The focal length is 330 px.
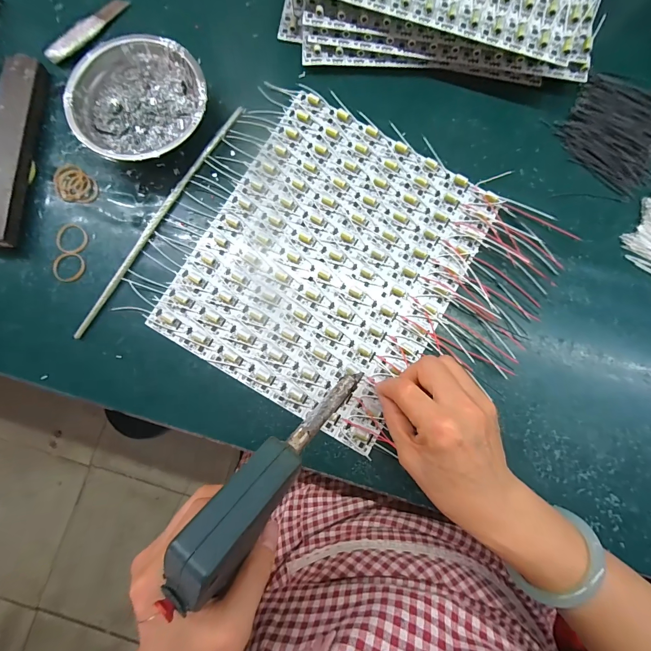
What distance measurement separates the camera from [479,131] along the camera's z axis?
352 millimetres

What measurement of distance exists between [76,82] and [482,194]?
406 mm

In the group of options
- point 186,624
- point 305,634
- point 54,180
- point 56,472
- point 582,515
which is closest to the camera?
point 186,624

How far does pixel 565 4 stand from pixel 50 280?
557 mm

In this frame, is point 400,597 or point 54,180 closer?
point 400,597

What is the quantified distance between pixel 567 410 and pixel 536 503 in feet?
0.371

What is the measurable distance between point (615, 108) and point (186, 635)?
0.577 metres

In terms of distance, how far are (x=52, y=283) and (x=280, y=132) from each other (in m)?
0.271

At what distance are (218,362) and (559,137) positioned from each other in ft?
1.377

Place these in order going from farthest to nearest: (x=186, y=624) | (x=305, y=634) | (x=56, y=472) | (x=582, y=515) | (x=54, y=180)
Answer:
(x=56, y=472) > (x=54, y=180) > (x=582, y=515) > (x=305, y=634) > (x=186, y=624)

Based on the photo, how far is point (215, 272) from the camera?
0.321m

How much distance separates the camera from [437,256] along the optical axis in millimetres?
328

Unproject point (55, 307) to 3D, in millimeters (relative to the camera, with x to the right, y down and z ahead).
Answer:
(-260, -18, 318)

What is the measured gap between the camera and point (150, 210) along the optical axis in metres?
0.332

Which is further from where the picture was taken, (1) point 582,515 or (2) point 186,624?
(1) point 582,515

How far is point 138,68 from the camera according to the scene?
33.1 centimetres

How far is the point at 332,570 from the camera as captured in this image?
0.306 m

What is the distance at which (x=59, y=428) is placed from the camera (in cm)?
101.5

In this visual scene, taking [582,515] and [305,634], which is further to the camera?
[582,515]

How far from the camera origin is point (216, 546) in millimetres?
162

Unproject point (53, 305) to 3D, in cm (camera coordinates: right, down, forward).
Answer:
(-26.3, -1.9, 31.8)

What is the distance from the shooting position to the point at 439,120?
0.351m

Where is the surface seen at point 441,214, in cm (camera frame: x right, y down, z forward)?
(11.7, -11.2, 33.2)
